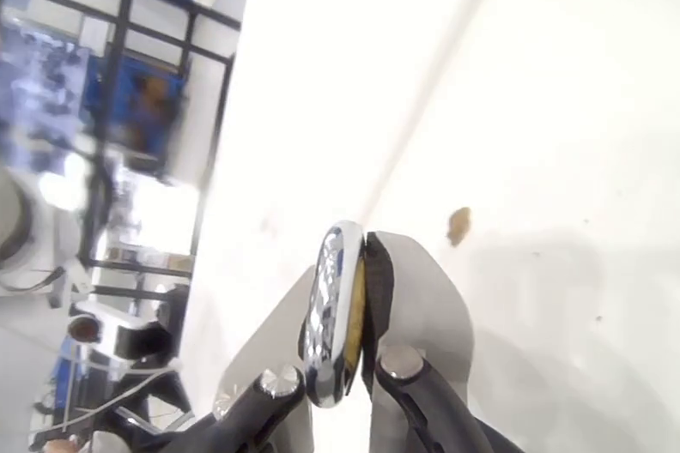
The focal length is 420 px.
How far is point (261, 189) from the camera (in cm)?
34.1
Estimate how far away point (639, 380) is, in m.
0.096
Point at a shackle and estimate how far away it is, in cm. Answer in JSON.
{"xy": [328, 318], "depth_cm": 9.2}
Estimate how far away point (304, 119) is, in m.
0.288
